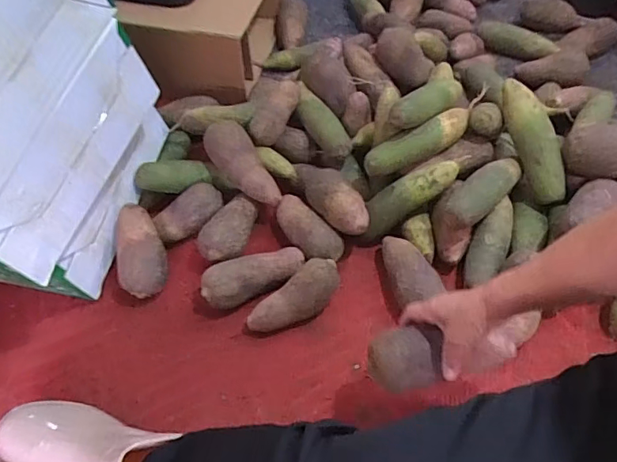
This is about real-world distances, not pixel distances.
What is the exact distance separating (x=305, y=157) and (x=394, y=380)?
1.522 feet

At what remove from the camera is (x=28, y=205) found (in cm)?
58.4

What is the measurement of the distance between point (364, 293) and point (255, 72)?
23.77 inches

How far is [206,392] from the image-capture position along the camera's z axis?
0.691 m

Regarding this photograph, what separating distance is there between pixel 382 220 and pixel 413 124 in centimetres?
16.1

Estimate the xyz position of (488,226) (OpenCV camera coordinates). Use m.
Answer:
(0.287, -0.007, 0.774)

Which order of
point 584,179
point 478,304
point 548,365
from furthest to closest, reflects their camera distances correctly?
point 584,179
point 548,365
point 478,304

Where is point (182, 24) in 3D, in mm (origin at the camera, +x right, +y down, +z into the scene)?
(-271, -445, 1043)

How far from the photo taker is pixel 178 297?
0.782m

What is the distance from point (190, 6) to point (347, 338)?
0.773 meters

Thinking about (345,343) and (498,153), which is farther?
(498,153)

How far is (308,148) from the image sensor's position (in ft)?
2.916

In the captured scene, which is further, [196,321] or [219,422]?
[196,321]

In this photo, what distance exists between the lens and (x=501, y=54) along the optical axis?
1105mm

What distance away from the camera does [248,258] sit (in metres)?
0.770

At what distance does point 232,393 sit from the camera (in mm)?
687

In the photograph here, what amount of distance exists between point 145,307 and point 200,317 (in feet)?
0.310

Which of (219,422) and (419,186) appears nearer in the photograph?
(219,422)

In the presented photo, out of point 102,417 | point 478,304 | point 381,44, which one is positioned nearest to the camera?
point 478,304

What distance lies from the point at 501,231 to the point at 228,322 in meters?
0.456

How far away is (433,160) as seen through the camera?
0.818m

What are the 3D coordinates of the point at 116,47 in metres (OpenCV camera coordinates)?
(-0.269, -0.258, 0.682)

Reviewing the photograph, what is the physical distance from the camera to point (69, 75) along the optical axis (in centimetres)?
61.6
